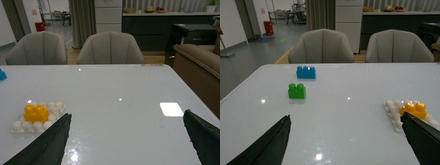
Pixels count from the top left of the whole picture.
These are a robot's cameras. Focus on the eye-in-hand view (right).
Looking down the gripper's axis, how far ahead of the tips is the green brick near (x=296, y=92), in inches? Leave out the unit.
14.4
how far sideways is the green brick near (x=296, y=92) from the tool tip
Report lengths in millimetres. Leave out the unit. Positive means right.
-135
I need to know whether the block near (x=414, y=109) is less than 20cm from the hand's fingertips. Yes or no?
No
